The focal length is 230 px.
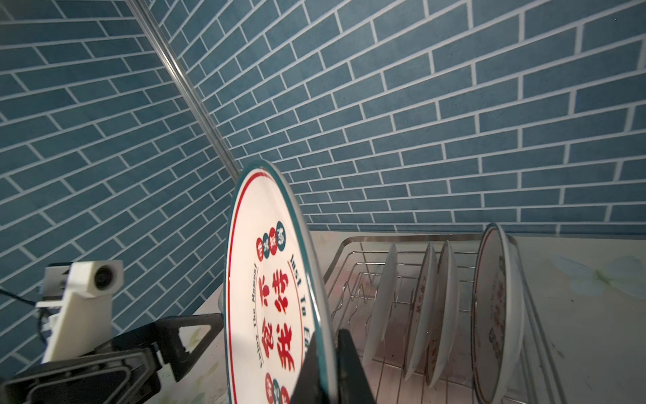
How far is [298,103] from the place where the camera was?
599 mm

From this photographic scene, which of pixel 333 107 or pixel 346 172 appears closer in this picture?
pixel 333 107

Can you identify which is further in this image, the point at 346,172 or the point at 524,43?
the point at 346,172

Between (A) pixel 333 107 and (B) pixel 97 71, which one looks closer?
(A) pixel 333 107

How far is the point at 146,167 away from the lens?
67.2cm

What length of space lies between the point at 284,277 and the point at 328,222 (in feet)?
2.200

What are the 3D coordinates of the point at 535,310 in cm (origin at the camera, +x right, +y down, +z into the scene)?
(33.1, 14.8, 36.3)

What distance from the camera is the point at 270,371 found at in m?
0.157

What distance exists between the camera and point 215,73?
68.2 centimetres

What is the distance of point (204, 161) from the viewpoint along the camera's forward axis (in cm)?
80.9

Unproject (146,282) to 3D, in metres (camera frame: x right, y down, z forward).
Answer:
(-0.532, 0.194, 0.661)

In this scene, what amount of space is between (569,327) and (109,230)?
0.982 metres

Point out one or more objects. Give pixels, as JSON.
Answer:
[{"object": "racked plates", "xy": [423, 307]}]

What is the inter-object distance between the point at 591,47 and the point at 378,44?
0.312 meters

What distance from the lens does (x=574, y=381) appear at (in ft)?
0.935

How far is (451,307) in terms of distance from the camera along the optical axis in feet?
0.827

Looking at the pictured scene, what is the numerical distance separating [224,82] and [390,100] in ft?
1.671

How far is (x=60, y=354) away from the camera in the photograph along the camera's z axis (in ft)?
0.545
